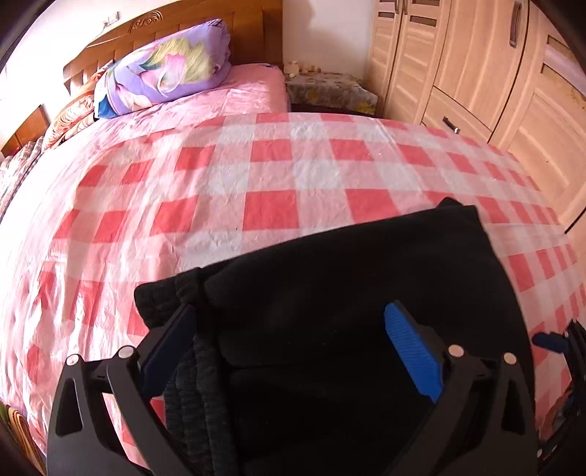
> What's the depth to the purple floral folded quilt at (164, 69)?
About 62.3 cm
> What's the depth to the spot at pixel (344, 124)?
About 34.5 cm
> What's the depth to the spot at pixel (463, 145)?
About 35.0 cm
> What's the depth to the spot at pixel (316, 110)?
About 117.1 cm
